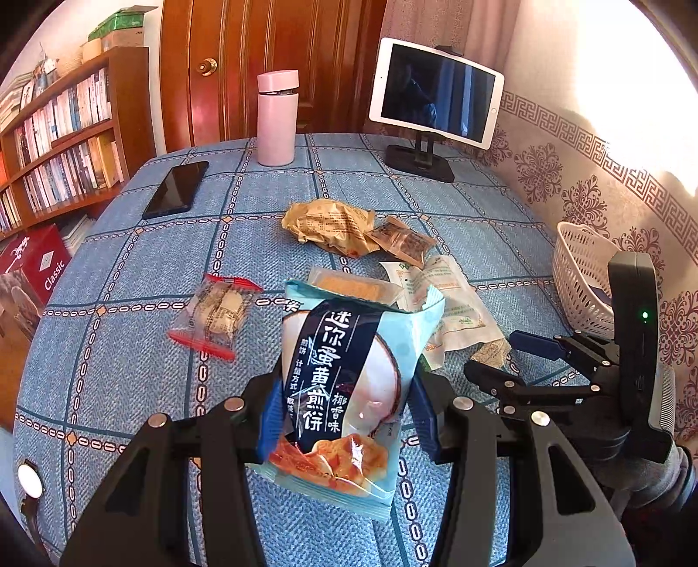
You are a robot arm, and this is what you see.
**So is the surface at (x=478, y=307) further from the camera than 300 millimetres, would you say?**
No.

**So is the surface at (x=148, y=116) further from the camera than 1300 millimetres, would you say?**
No.

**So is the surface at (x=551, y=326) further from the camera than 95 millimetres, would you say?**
Yes.

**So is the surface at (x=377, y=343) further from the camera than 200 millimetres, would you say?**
No.

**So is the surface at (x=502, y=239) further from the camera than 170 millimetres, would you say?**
Yes.

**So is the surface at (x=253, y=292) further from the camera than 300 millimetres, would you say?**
No.

